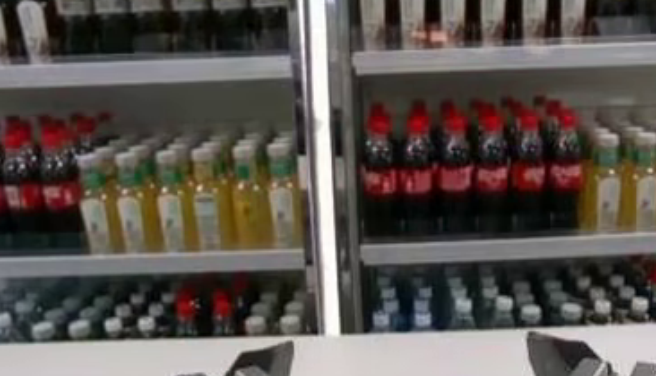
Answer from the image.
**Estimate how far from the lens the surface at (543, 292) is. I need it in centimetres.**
Estimated at 123cm.

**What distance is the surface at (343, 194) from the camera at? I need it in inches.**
The camera is 43in from the surface at (343, 194).

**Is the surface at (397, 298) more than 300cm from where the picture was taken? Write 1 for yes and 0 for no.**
0

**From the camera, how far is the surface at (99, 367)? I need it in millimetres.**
About 575mm from the camera.

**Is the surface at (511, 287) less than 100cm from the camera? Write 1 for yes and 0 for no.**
0

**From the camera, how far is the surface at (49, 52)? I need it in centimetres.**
119cm, roughly.

